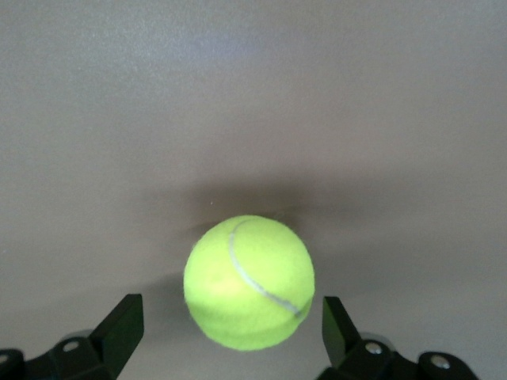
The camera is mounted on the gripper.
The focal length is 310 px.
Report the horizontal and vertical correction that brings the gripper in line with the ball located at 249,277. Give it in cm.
right: 0.8 and up: 3.2
